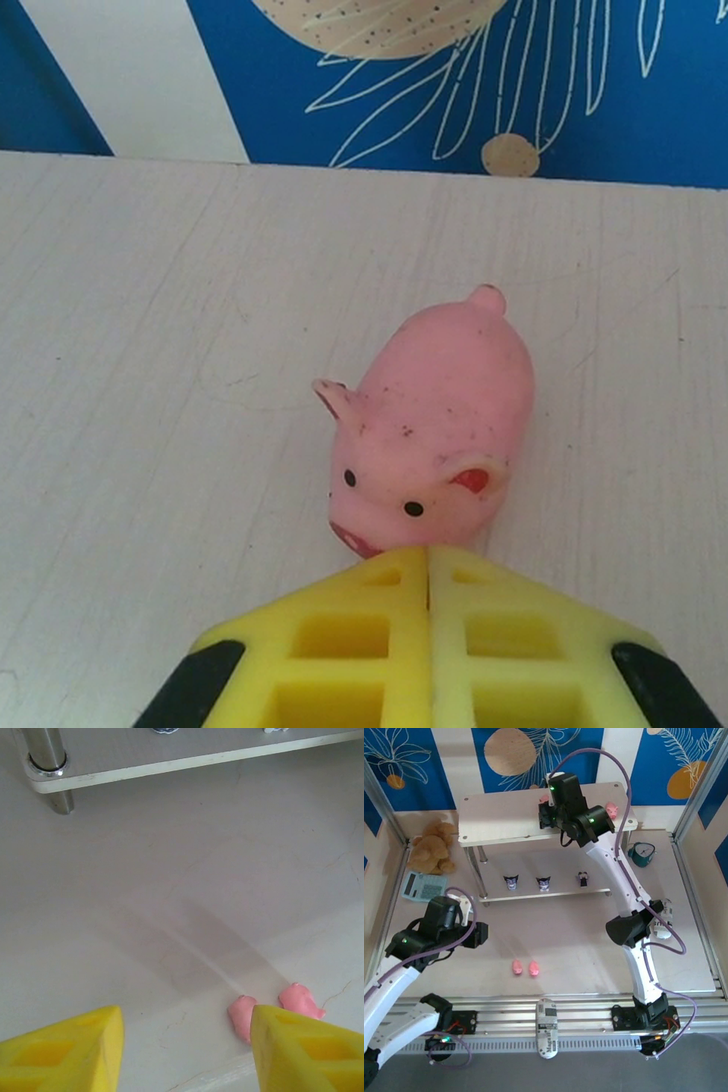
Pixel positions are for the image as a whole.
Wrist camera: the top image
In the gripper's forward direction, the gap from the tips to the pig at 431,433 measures 0.6 cm.
